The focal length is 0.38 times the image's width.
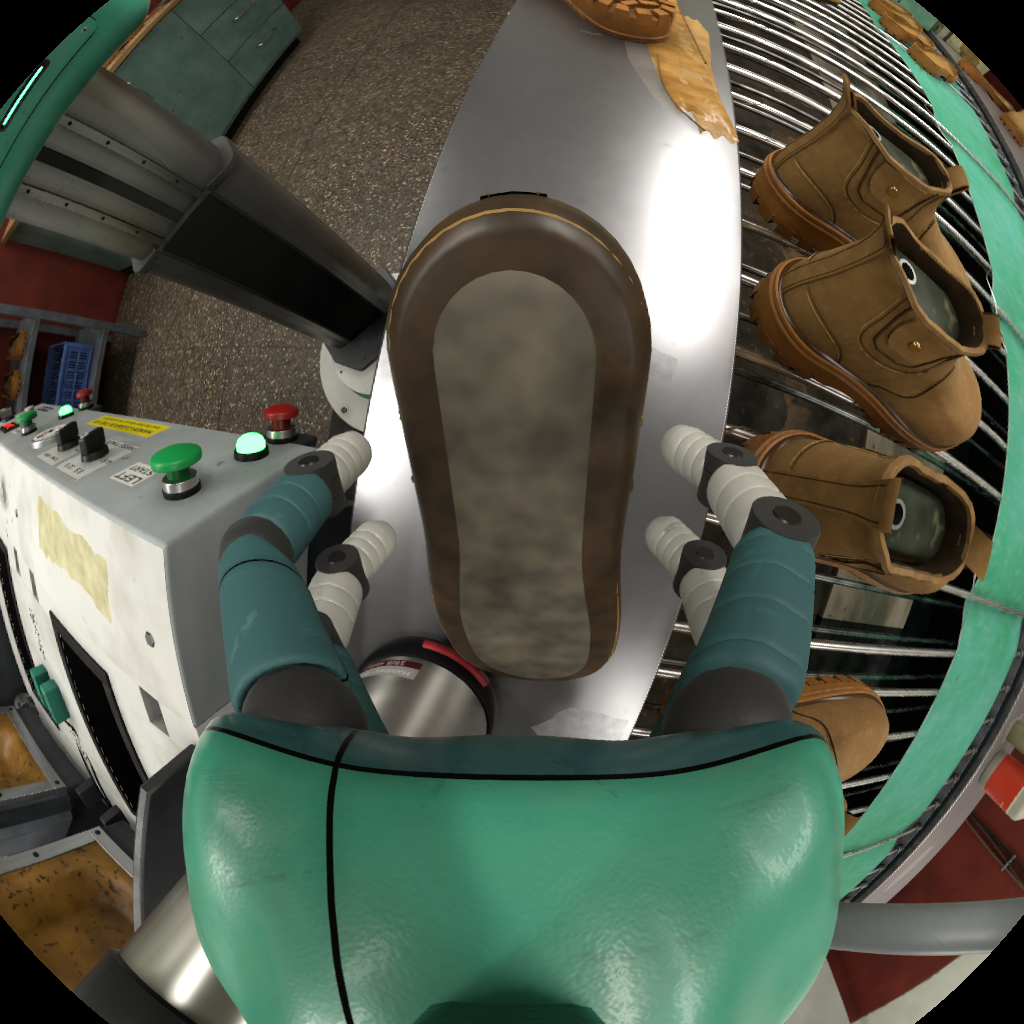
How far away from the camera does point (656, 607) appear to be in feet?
0.895

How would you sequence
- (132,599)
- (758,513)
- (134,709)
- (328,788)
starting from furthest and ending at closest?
(134,709) → (132,599) → (758,513) → (328,788)

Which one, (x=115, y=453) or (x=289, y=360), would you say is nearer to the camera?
(x=115, y=453)

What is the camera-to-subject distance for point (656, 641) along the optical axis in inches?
10.88

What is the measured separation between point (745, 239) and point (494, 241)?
2.459 ft

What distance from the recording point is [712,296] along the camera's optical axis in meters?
0.235

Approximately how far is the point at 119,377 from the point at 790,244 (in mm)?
2424

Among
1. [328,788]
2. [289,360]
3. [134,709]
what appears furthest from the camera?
[289,360]

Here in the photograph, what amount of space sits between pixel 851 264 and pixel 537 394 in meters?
0.230

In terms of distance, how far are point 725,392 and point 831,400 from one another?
535mm

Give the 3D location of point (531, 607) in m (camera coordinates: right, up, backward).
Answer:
(0.009, -0.045, -0.180)

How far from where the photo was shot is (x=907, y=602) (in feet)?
1.796

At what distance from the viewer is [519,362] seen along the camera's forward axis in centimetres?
10.1

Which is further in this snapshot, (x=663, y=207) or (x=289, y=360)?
(x=289, y=360)

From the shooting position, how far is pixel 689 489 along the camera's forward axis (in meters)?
0.258

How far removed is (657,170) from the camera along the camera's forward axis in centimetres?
22.0

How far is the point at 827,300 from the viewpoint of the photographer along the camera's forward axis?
0.171 m

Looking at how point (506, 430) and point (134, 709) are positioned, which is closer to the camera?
point (506, 430)

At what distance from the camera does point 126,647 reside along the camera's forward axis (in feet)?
0.580

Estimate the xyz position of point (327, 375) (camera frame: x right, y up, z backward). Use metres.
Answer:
(-0.532, 0.393, -1.000)

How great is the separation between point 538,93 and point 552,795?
45.4cm

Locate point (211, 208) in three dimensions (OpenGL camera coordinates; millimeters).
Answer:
(-393, 397, -293)

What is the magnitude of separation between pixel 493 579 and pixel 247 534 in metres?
0.111
